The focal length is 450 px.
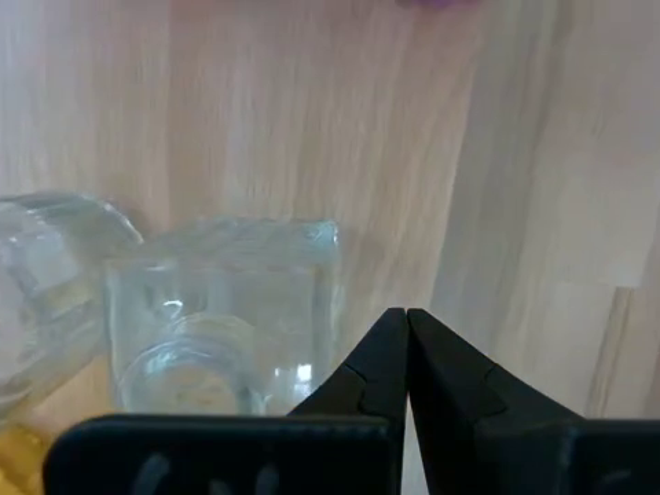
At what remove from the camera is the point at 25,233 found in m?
0.142

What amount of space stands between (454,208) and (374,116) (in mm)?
71

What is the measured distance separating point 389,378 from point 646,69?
0.690ft

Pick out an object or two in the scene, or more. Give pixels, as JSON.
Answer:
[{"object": "rounder clear vase", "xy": [10, 316]}, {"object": "clear square-walled vase", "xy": [224, 330]}]

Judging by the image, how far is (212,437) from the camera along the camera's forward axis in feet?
0.115

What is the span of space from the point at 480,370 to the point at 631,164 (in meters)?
0.187

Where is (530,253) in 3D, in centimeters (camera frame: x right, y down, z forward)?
(9.9, 0.3, 21.2)

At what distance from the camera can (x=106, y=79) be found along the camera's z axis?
165mm

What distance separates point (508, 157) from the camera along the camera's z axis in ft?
0.668

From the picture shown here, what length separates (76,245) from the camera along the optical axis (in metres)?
0.154

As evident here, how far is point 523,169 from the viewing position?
204 millimetres

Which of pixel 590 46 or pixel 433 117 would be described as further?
pixel 590 46

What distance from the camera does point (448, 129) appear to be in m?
0.161

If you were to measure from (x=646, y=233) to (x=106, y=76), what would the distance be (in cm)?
24.6

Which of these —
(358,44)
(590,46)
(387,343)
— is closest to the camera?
(387,343)

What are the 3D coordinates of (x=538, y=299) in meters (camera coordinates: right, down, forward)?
(0.106, 0.026, 0.217)

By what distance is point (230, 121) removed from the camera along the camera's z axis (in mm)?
166
